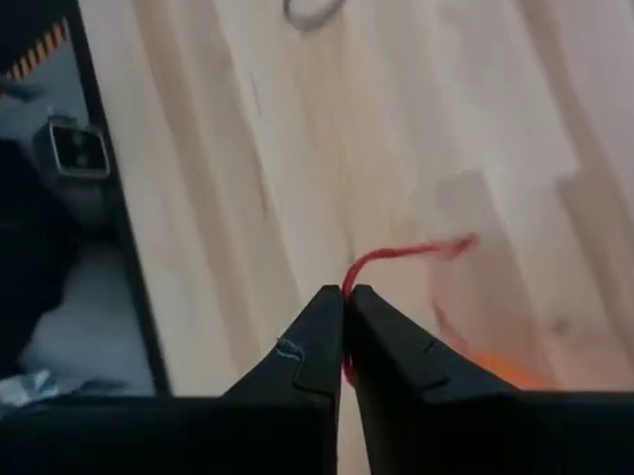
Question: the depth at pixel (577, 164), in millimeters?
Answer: 215 millimeters

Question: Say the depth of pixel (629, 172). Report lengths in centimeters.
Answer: 20.5 centimeters

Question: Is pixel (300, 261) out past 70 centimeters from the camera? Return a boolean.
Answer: false

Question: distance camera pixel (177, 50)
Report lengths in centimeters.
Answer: 33.7 centimeters

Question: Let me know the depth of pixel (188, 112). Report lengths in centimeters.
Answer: 33.5 centimeters

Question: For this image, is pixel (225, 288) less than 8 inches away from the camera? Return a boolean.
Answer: false

